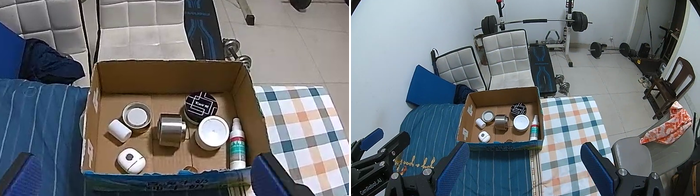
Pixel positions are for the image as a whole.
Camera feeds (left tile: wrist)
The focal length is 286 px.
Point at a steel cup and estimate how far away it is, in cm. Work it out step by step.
Position in the image: (170, 129)
Edge pixels: (172, 114), (172, 147)
Size in the image = 147 − 114 = 33 px
Real size ≈ 6.4 cm
Distance from the camera = focal length × real size ÷ size in the image = 286 × 6.4 ÷ 33 = 55.5 cm
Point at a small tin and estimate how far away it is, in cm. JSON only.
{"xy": [137, 117], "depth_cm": 59.0}
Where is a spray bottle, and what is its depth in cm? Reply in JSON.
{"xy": [236, 142], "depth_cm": 54.5}
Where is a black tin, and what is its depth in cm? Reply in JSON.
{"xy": [201, 106], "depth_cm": 60.3}
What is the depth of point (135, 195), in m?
0.508
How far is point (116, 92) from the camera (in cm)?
65.0
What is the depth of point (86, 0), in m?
2.076
